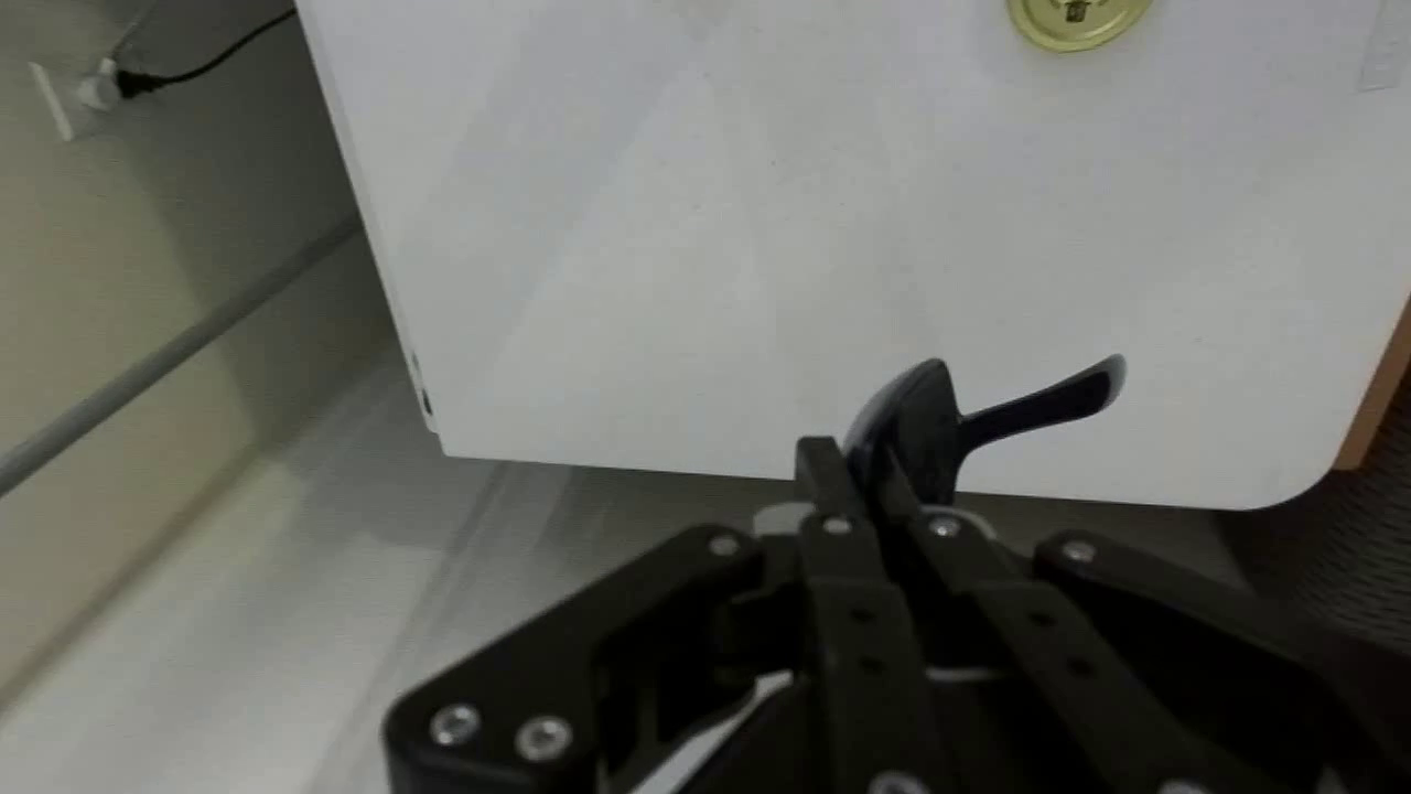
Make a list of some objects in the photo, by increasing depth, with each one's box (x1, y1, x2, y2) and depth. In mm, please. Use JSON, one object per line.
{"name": "white wall outlet", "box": [29, 62, 120, 142], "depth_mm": 768}
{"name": "white electrical plug", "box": [75, 57, 122, 112], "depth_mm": 775}

